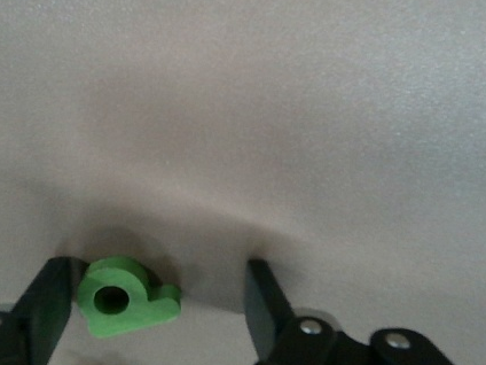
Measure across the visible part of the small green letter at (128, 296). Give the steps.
Actual size ≈ 2.5 cm
Opposite edges: (118, 256), (137, 329)
Size in pixels = √((137 - 118)² + (329 - 256)²) = 75 px
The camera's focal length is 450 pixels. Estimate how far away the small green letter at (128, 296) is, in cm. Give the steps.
Distance from the camera = focal length × actual size / size in pixels = 450 × 2.5 / 75 = 15.0 cm
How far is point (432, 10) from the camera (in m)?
0.13
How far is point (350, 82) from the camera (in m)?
0.14
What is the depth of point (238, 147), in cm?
14.1
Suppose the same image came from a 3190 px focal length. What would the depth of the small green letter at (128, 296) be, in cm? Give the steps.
Distance from the camera = focal length × actual size / size in pixels = 3190 × 2.5 / 75 = 106.3 cm
